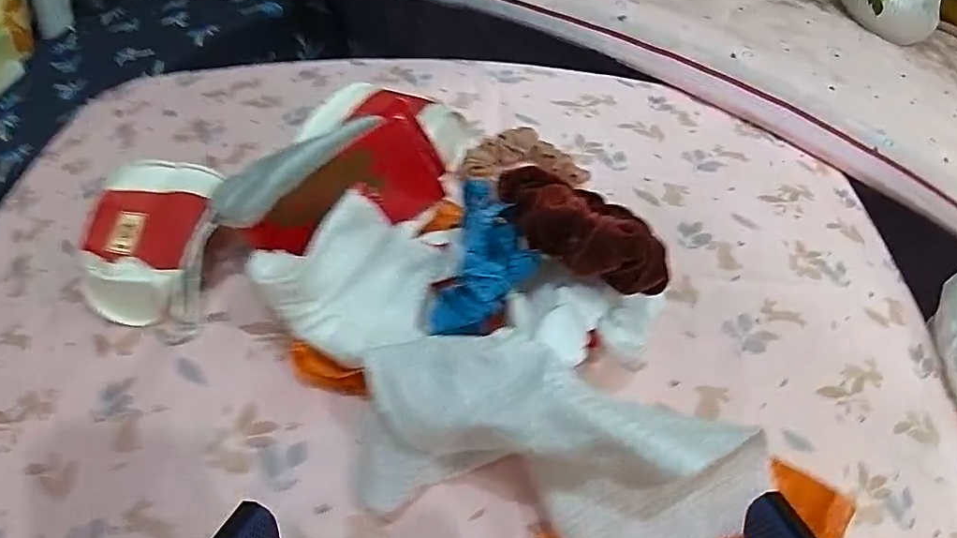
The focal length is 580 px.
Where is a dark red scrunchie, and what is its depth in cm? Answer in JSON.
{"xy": [590, 226], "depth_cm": 22.2}
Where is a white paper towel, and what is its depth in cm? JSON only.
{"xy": [552, 427], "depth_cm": 17.5}
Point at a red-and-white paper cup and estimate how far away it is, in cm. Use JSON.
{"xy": [150, 240], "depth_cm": 25.5}
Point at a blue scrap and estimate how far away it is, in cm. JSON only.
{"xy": [482, 259], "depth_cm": 25.1}
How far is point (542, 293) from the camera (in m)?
0.240
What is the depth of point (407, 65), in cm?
42.5
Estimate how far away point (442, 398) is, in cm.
18.8
